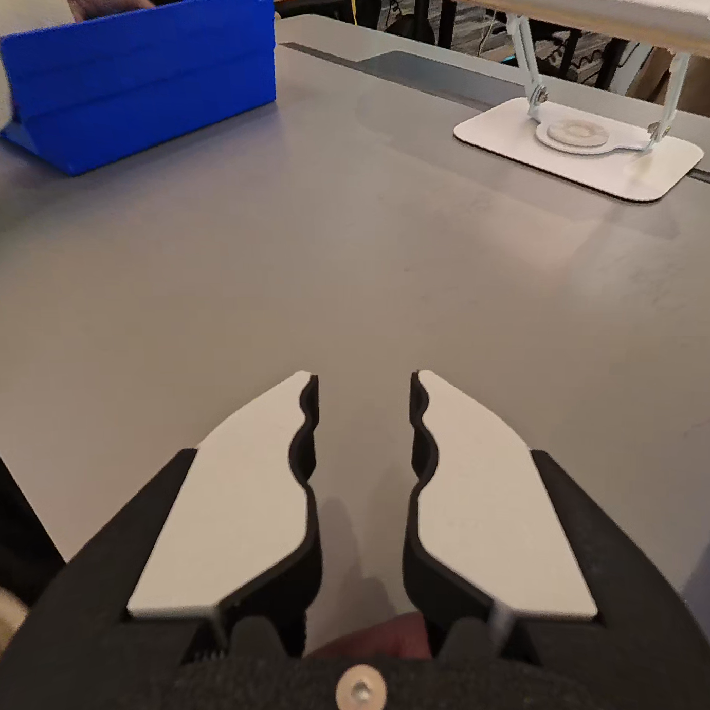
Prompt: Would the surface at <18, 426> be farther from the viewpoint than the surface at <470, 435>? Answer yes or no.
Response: Yes.

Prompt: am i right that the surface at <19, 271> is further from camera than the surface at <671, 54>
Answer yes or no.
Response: No.

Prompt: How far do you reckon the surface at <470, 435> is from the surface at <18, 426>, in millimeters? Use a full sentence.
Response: The surface at <470, 435> and the surface at <18, 426> are 244 millimetres apart.

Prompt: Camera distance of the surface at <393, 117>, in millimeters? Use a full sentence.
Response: From the viewpoint of this photo, the surface at <393, 117> is 526 millimetres away.

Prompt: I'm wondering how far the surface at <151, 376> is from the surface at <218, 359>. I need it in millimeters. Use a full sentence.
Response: Measured in 3D, the distance from the surface at <218, 359> to the surface at <151, 376> is 39 millimetres.

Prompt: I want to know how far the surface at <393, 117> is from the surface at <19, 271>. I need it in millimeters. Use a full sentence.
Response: Going straight from the surface at <393, 117> to the surface at <19, 271> covers 416 millimetres.

